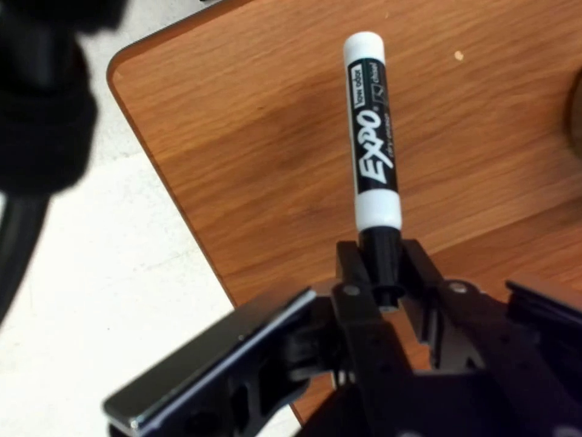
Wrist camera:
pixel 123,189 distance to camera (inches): 41
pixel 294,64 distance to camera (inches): 10
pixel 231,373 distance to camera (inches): 4
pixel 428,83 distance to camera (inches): 10
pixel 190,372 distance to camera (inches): 4
